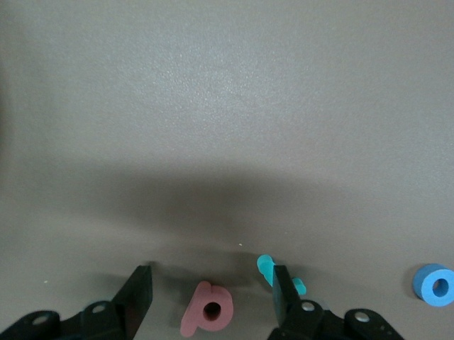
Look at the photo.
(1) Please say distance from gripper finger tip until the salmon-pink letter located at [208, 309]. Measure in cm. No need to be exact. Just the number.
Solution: 2
